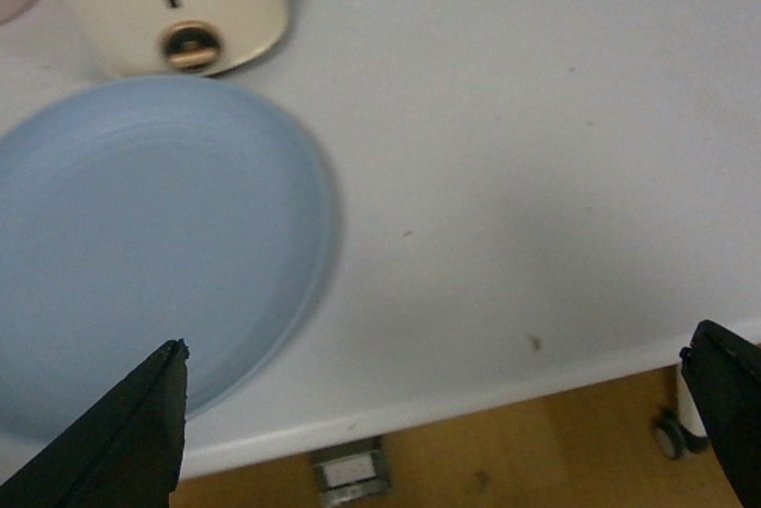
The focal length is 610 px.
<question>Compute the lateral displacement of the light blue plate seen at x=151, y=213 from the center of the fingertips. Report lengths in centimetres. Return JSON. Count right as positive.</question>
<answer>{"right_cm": -13.5}</answer>
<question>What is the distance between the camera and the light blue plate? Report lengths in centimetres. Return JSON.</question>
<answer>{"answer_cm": 36.8}</answer>
